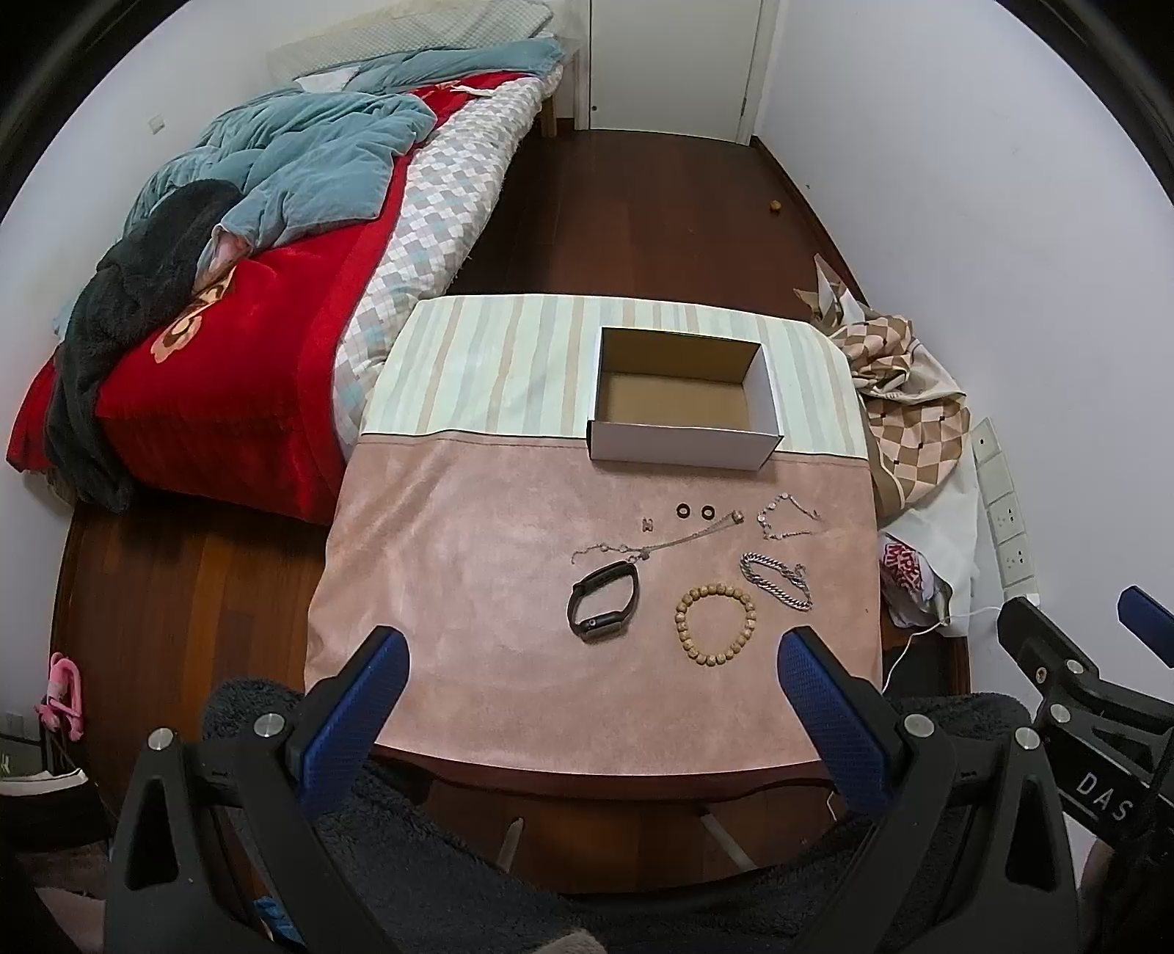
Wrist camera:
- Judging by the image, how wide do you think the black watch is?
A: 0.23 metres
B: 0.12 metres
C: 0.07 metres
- C
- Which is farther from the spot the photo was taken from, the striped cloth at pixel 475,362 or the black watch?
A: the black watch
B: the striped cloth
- B
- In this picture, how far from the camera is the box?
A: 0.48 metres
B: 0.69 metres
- A
